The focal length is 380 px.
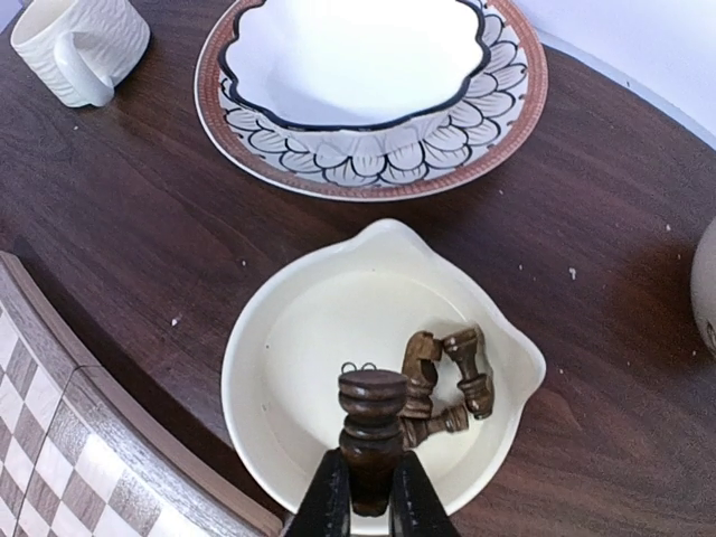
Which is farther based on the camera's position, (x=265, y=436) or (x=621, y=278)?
(x=621, y=278)

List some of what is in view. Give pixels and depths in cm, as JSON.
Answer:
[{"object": "cream bowl", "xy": [302, 336], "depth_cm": 17.8}]

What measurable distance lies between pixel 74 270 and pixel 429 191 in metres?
0.235

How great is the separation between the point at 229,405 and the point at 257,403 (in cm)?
1.7

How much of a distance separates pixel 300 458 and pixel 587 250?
190mm

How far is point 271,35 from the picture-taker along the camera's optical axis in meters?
0.195

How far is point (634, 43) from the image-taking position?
0.203 meters

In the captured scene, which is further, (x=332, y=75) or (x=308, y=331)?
(x=332, y=75)

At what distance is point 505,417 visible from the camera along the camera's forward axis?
0.143 m

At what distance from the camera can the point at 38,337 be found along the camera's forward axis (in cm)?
17.3

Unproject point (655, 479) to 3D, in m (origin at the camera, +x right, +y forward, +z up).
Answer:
(0.176, 0.156, -0.130)

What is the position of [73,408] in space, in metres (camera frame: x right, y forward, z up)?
(-0.166, 0.162, -0.082)

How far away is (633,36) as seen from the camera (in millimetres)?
199

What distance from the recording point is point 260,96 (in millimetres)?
186

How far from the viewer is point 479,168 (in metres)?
0.166

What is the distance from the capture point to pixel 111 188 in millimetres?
221

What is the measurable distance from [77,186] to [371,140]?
225 mm

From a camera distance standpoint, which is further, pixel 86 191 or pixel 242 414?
pixel 86 191
